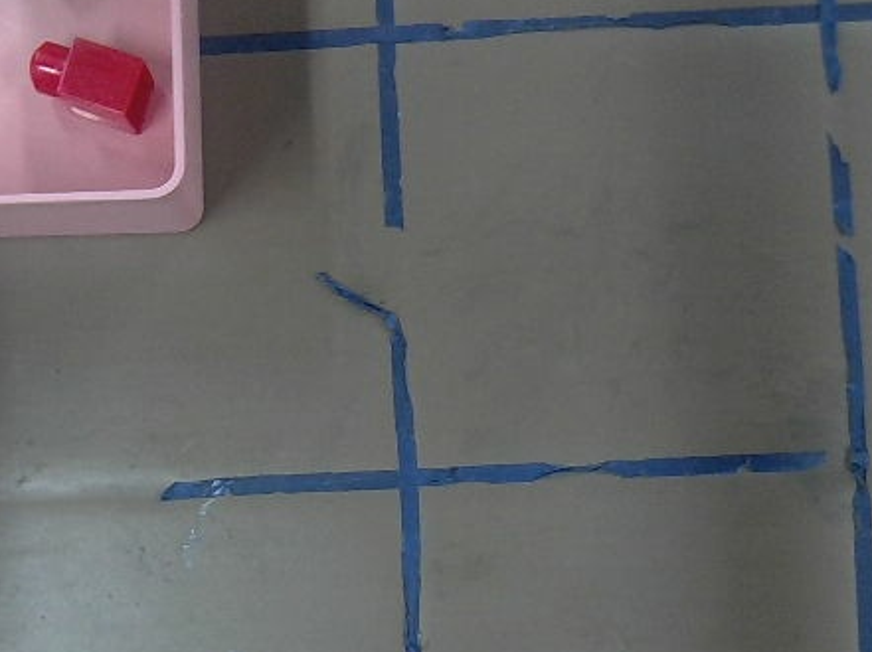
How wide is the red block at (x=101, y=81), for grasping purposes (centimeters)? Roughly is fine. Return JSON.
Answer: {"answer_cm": 3}
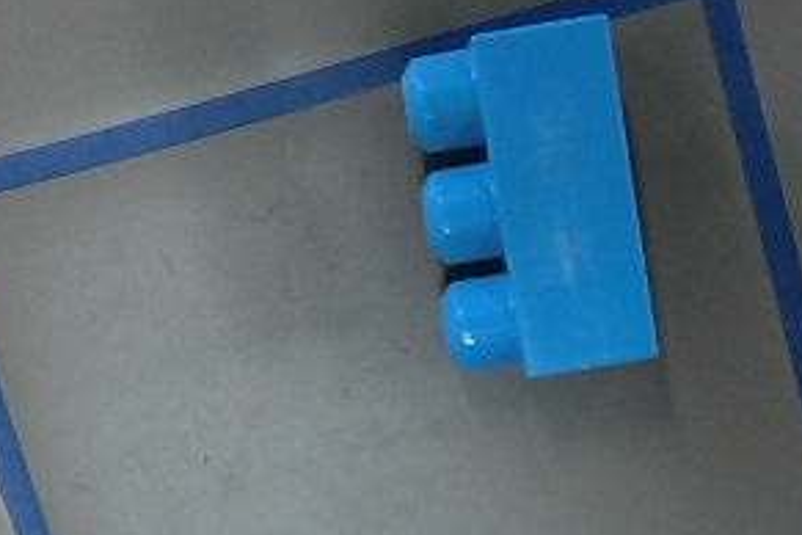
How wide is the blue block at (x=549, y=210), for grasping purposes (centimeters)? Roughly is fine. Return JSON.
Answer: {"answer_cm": 6}
